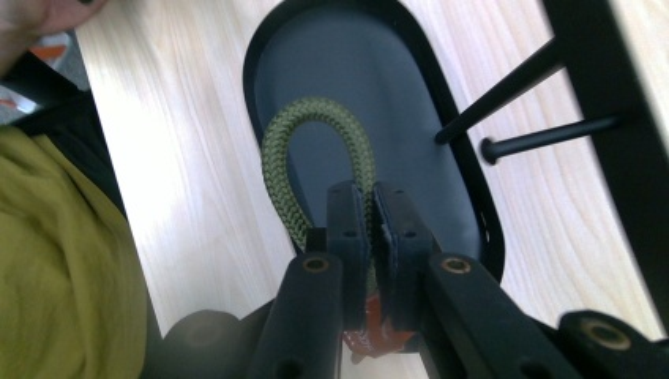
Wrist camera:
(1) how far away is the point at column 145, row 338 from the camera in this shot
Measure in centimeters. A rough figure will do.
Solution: 36 cm
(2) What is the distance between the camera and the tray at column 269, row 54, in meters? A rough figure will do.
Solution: 0.29 m
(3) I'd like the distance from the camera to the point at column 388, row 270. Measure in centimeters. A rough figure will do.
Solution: 8 cm
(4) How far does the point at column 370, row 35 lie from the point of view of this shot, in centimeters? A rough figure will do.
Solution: 30 cm
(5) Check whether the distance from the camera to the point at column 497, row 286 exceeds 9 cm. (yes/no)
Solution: no
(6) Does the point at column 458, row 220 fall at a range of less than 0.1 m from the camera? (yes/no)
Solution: no
